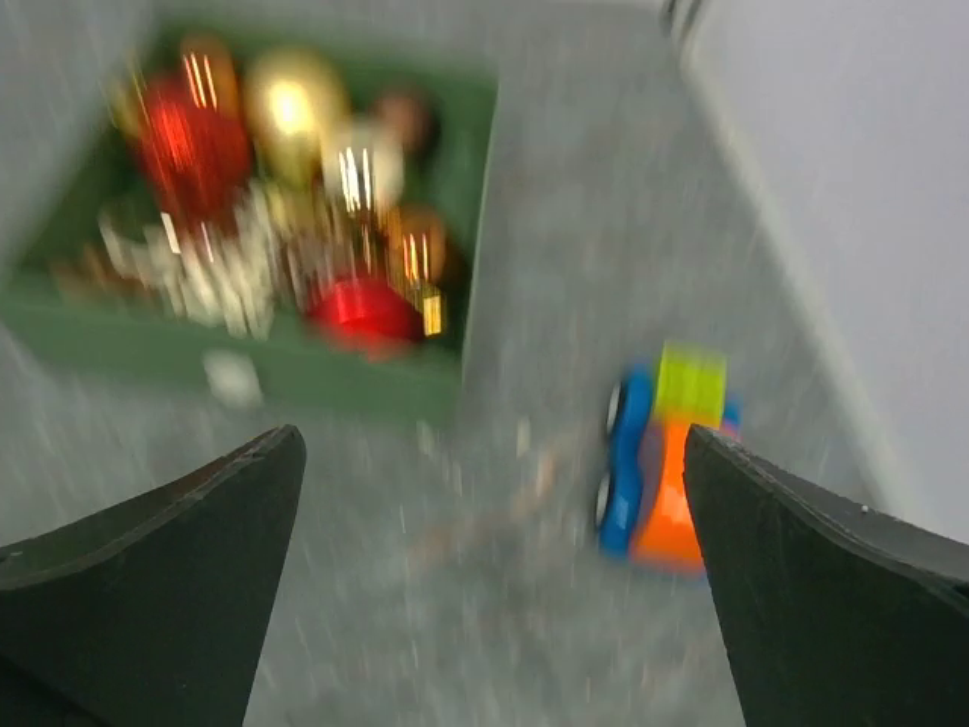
Counting only the direction the gripper points, the glittery red bauble at pixel (196, 144) is ahead of the jaw tips by 18.9 cm.
The gap from the gripper tips to the matt green tray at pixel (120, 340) is around 18.4 cm.
The off-center distance of the glittery red bauble at pixel (196, 144) from the gripper centerline is 13.9 cm left.
